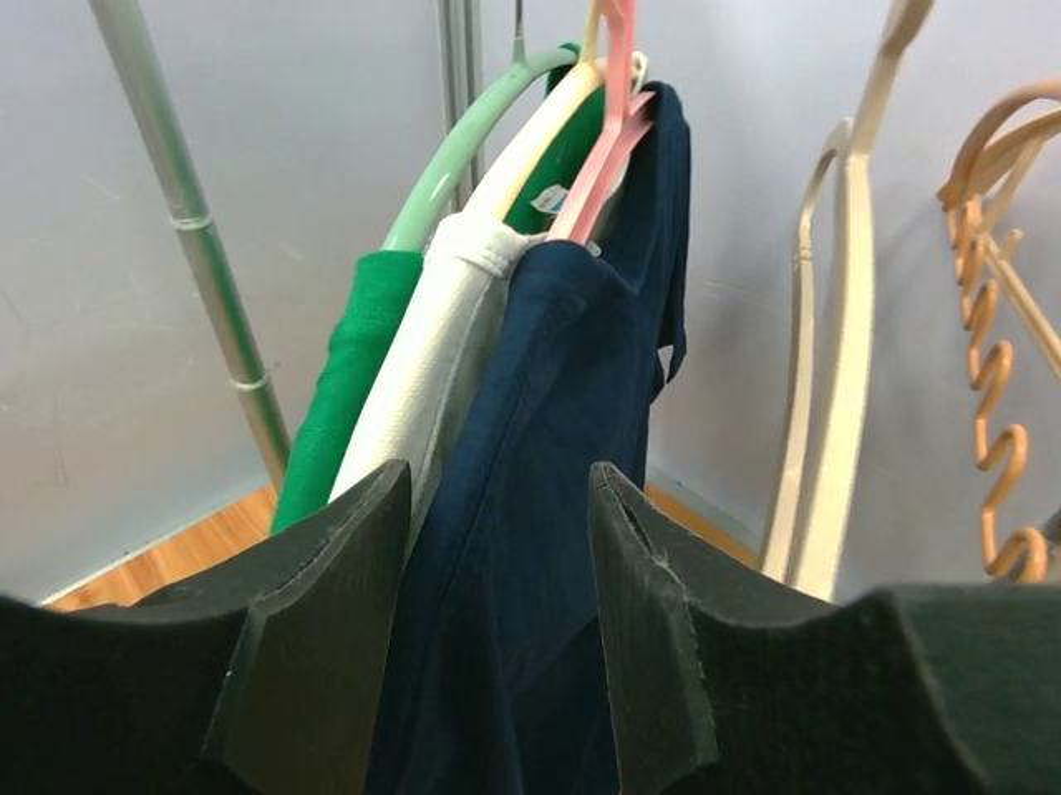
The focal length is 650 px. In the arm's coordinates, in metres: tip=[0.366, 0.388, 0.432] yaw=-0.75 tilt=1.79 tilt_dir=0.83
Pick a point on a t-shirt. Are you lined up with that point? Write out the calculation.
T-shirt: pixel (418, 404)
Spot straight below the gripper: (497, 487)
Offset right in the image ~ -0.020 m
Offset up in the image ~ 0.016 m
Image right, in the arm's axes = (cos(yaw), sin(yaw)) = (cos(-0.75), sin(-0.75)) = (0.732, -0.682)
Image up, in the arm's axes = (-sin(yaw), cos(yaw)) = (0.682, 0.732)
Move = offset right * image right + offset up * image up = -0.020 * (0.732, -0.682) + 0.016 * (0.682, 0.732) = (-0.004, 0.025) m
New position = tip + move = (0.366, 0.388) + (-0.004, 0.025) = (0.362, 0.413) m
Distance to move = sqrt((-0.004)**2 + 0.025**2) = 0.025 m
Lined up (within 0.02 m)? 0.025 >= 0.02, so no
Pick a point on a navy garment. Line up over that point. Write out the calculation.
Navy garment: pixel (494, 688)
Spot straight below the gripper: (497, 487)
Offset right in the image ~ -0.001 m
Offset up in the image ~ -0.022 m
Image right, in the arm's axes = (cos(yaw), sin(yaw)) = (cos(-0.75), sin(-0.75)) = (0.732, -0.682)
Image up, in the arm's axes = (-sin(yaw), cos(yaw)) = (0.682, 0.732)
Move = offset right * image right + offset up * image up = -0.001 * (0.732, -0.682) + (-0.022) * (0.682, 0.732) = (-0.016, -0.015) m
New position = tip + move = (0.366, 0.388) + (-0.016, -0.015) = (0.350, 0.373) m
Distance to move = sqrt((-0.016)**2 + (-0.015)**2) = 0.022 m
Lined up to begin with (within 0.02 m)? 0.022 >= 0.02, so no
